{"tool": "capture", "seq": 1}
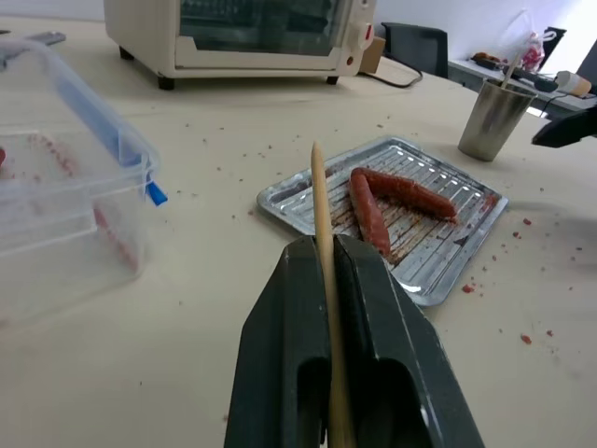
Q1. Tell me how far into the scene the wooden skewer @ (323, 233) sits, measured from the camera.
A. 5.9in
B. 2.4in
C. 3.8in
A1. C.

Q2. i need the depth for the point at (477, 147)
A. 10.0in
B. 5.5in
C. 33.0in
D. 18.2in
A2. D.

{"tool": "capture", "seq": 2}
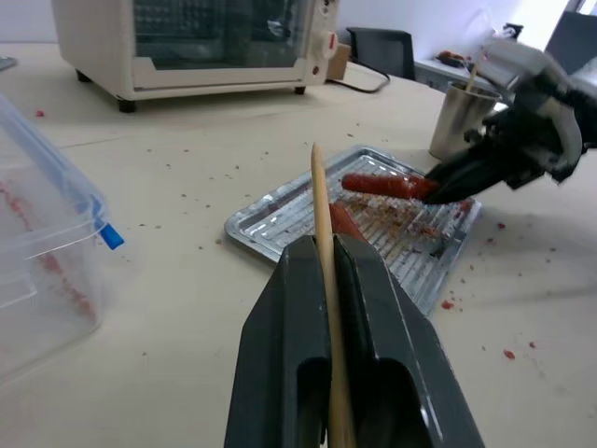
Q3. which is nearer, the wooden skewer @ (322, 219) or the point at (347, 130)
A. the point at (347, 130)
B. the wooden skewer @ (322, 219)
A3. B.

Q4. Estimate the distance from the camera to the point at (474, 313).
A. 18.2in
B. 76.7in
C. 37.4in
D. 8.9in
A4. D.

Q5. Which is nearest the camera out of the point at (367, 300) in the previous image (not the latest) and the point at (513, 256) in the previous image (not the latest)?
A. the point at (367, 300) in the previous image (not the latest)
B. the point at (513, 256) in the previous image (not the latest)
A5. A.

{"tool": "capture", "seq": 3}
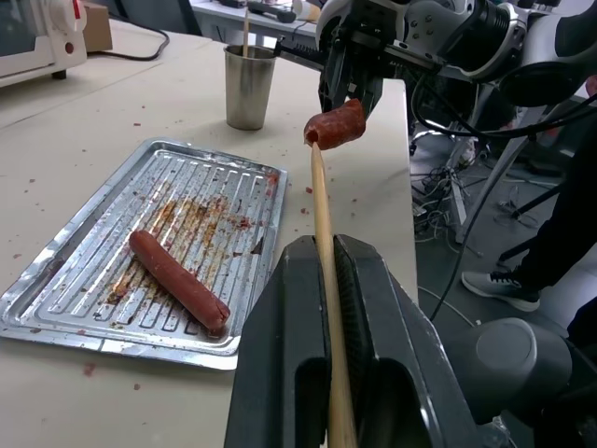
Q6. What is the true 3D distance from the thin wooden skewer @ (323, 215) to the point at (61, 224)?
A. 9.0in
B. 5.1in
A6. A.

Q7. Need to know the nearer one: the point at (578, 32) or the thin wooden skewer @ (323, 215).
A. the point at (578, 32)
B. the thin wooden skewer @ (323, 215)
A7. B.

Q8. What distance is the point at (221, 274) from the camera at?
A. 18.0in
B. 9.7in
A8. B.

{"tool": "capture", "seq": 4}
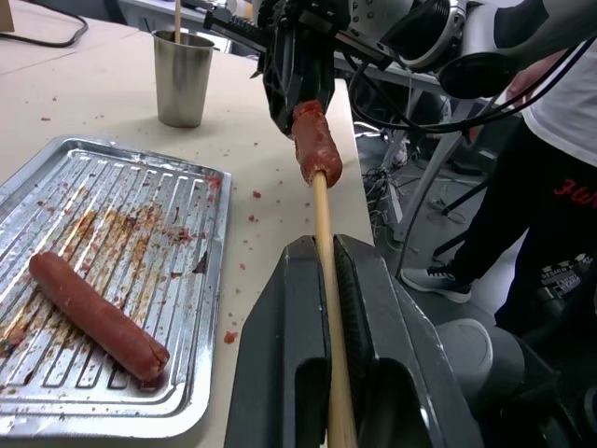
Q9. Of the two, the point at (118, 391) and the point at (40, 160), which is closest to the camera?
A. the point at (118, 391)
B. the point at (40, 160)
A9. A.

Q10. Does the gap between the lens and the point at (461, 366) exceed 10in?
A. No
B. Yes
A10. B.

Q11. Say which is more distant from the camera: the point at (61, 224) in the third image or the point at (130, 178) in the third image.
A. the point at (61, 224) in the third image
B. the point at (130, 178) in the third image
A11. B.

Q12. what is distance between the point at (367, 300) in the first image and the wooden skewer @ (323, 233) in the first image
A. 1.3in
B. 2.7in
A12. A.

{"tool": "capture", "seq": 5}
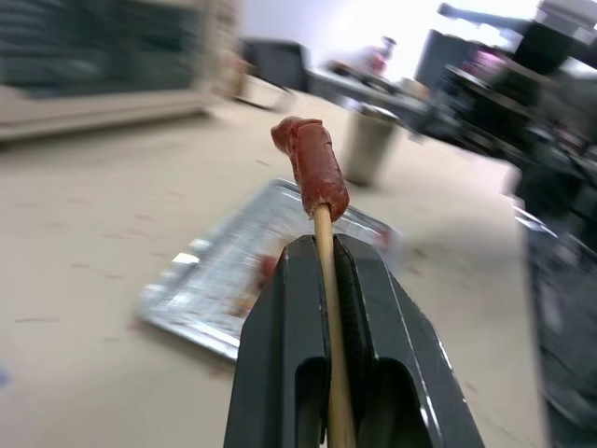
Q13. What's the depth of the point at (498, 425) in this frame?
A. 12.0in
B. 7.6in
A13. B.

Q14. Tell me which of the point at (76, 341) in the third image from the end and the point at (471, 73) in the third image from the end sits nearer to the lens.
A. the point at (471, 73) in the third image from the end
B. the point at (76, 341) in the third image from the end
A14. B.

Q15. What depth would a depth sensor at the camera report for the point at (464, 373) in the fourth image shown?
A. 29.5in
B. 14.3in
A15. B.

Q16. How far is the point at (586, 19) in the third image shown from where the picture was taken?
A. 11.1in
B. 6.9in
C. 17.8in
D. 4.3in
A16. A.

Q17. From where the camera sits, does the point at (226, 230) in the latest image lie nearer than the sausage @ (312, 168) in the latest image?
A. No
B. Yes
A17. A.

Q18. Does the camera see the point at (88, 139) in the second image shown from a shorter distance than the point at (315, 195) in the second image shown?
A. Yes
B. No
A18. B.

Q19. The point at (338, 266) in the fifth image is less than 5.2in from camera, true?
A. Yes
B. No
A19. A.

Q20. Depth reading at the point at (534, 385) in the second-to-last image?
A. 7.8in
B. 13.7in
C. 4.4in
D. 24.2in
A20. B.

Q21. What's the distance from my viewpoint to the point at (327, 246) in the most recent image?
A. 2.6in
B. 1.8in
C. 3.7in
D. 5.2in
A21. C.

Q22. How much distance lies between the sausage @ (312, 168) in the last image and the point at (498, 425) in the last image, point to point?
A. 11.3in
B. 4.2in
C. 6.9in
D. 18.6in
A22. C.

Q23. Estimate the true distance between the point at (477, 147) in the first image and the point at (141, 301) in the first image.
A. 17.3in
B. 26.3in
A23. A.

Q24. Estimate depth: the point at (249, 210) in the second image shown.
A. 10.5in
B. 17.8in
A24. A.

